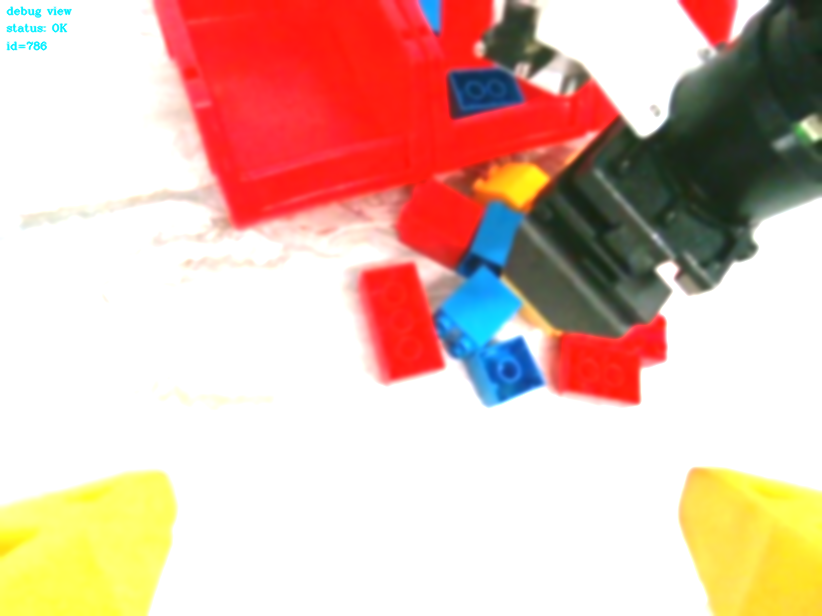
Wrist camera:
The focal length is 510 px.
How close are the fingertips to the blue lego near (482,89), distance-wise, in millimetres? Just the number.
308

